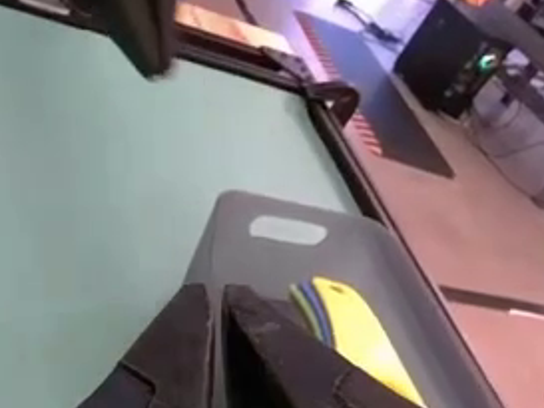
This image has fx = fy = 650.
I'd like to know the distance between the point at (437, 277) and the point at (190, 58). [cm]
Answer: about 177.6 cm
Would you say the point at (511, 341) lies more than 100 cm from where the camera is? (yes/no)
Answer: yes
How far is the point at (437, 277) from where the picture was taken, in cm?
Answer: about 229.8 cm
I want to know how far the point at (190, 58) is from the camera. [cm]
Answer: about 68.7 cm
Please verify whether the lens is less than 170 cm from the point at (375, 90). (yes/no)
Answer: no
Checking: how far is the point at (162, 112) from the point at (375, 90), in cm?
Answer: about 295.4 cm
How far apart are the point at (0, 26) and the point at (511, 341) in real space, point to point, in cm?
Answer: about 203.1 cm
